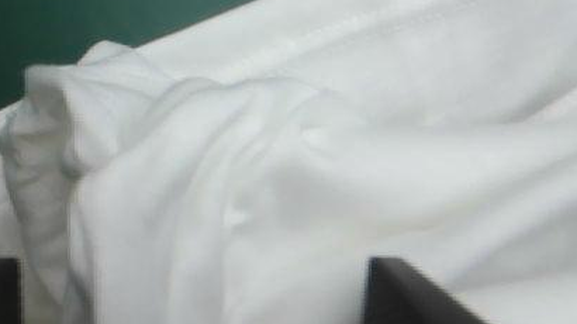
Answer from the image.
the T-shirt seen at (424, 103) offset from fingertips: right 6 centimetres, then up 1 centimetre, then forward 8 centimetres
